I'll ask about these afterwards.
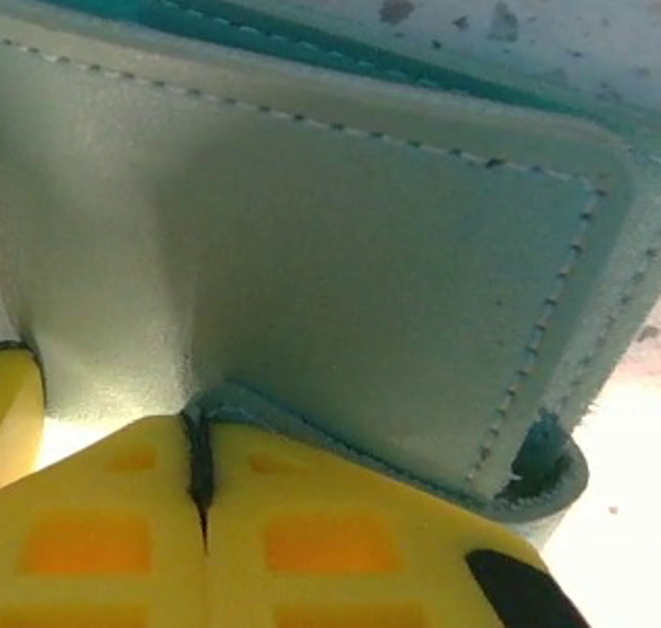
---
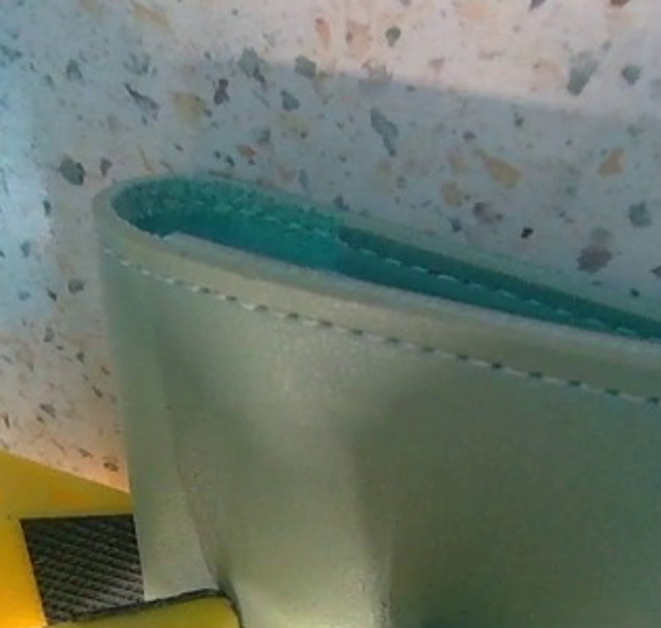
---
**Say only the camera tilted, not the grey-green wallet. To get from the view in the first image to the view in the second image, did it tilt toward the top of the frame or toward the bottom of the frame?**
Toward the top of the frame

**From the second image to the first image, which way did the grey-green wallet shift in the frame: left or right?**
Left

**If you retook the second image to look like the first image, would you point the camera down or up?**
Down

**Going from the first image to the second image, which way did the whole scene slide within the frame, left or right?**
Right

